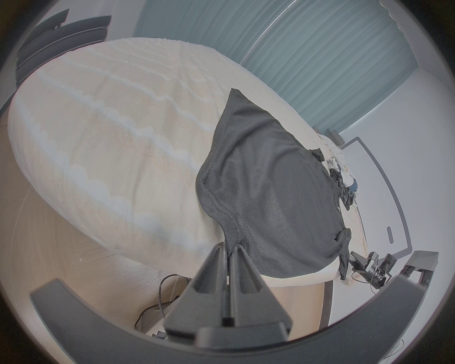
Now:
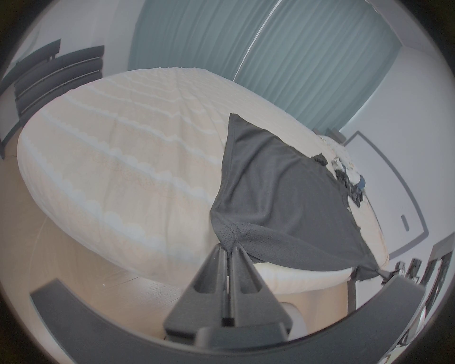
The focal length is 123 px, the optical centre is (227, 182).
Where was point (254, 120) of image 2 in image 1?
[256, 101]
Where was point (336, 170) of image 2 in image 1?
[331, 169]
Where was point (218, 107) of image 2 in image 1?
[219, 81]
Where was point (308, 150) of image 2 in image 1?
[306, 144]
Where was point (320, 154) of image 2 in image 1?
[318, 149]
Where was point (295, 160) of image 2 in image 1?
[293, 148]
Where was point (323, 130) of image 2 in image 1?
[323, 130]
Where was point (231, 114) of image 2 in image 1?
[232, 89]
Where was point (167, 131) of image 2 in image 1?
[159, 91]
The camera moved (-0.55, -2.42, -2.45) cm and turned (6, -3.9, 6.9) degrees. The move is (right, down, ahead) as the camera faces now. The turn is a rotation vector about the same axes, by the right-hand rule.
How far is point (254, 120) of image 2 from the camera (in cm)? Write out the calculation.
In image 1: (256, 101)
Lens distortion: too large to triangulate
Depth ~ 43.7 cm
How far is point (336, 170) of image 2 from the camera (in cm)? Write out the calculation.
In image 1: (331, 169)
Lens distortion: too large to triangulate
Depth ~ 59.8 cm
